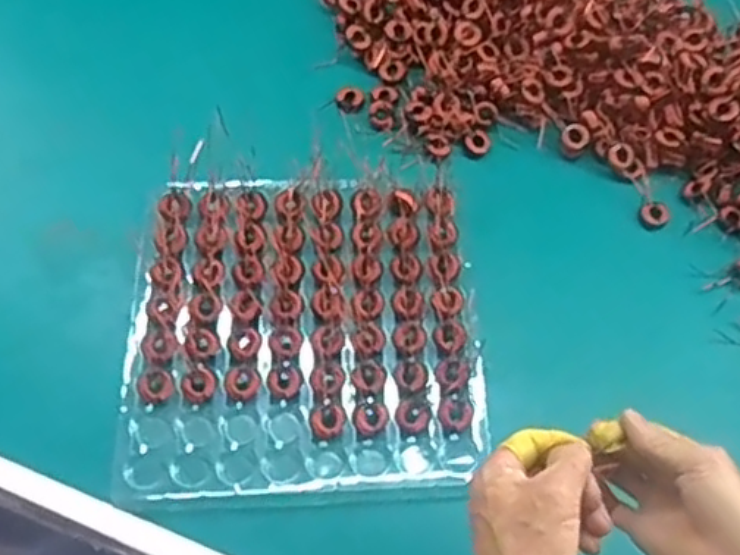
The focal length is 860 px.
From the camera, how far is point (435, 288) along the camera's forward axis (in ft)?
2.423

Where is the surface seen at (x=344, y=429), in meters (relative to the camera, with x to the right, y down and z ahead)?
(-0.019, 0.120, 0.687)

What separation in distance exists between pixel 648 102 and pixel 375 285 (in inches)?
12.17

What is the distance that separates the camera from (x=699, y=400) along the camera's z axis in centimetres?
68.7

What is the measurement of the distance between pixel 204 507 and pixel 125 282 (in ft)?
0.683

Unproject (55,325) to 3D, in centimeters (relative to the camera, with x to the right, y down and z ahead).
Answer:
(-26.2, 3.9, 74.5)

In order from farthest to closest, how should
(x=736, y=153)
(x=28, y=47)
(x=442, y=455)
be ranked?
(x=28, y=47), (x=736, y=153), (x=442, y=455)

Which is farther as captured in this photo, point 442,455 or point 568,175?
point 568,175

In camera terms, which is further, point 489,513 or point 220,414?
point 220,414

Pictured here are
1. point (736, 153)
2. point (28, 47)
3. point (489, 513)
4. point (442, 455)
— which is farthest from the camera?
point (28, 47)

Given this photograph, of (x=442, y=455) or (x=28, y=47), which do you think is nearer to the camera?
(x=442, y=455)

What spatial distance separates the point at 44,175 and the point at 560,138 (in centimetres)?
49.0

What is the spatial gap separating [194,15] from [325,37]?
0.486 ft

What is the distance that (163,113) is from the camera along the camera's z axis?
861mm

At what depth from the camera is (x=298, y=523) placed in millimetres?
648

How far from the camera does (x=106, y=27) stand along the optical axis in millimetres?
915

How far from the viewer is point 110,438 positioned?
0.683 m

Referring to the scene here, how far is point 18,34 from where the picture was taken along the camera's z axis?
91.5 centimetres

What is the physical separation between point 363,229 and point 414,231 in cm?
4.6

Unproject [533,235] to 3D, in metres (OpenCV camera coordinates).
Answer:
(0.148, -0.038, 0.767)

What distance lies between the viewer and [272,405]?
69.7 cm

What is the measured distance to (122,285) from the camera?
2.453 feet

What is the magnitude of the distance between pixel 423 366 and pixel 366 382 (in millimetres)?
49
